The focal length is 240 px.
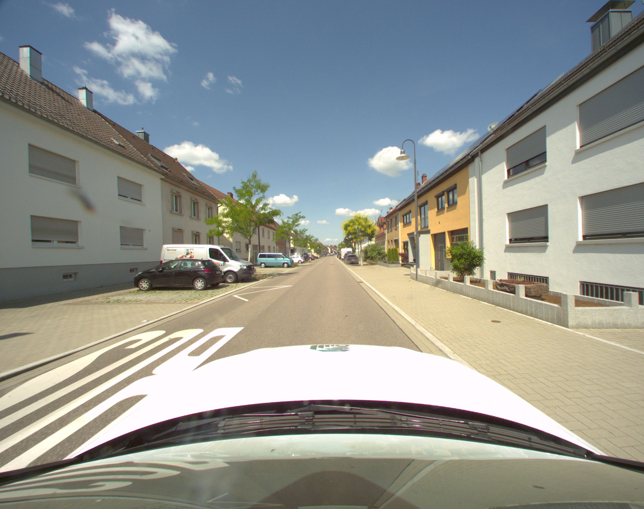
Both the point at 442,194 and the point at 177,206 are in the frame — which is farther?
the point at 177,206

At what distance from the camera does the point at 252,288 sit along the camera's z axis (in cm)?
1256

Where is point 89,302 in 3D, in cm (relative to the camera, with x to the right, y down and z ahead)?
(-920, 188, 933)

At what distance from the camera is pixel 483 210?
41.2 ft

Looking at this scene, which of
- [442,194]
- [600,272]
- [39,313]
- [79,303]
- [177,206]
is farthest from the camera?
[177,206]

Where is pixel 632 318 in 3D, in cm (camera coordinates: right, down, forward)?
(550, 116, 434)

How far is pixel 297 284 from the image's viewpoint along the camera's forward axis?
12.8m

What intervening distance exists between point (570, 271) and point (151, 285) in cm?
1654

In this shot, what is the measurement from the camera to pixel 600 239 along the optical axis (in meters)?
6.96

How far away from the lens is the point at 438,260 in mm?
19393

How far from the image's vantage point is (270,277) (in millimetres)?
18545

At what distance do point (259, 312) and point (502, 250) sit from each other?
1118 centimetres

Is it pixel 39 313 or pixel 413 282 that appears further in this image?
pixel 413 282

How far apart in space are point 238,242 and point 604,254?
104 feet

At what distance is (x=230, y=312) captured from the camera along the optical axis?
22.9 feet

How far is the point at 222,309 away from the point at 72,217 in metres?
10.1

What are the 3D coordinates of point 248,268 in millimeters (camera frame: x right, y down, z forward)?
(-4661, 917, 14304)

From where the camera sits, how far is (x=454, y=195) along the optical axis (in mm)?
15925

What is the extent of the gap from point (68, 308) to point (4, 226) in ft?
14.1

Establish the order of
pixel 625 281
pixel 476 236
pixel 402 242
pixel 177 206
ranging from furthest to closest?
pixel 402 242 → pixel 177 206 → pixel 476 236 → pixel 625 281

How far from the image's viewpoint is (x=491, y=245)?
39.5ft

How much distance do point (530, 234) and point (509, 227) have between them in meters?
1.24

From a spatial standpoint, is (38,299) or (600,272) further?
(38,299)
